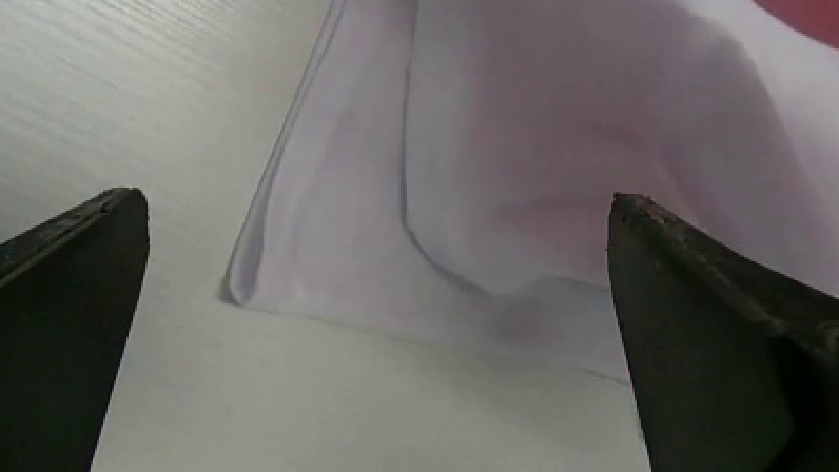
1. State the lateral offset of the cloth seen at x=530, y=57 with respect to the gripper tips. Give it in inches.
right by 2
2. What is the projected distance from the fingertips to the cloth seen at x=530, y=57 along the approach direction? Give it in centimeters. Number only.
17
